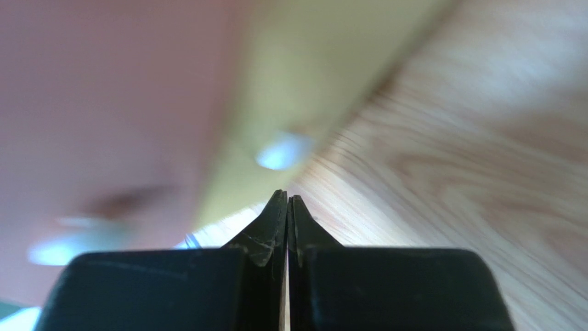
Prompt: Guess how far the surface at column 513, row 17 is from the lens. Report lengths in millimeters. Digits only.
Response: 80

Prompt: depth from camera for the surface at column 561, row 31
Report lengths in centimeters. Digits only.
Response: 7.4

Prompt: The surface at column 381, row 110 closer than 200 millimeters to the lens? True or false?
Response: True.

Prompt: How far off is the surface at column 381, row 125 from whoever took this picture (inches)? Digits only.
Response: 5.1

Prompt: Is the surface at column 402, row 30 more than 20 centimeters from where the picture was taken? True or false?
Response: False.

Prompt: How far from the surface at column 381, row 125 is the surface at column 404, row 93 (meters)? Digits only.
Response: 0.018

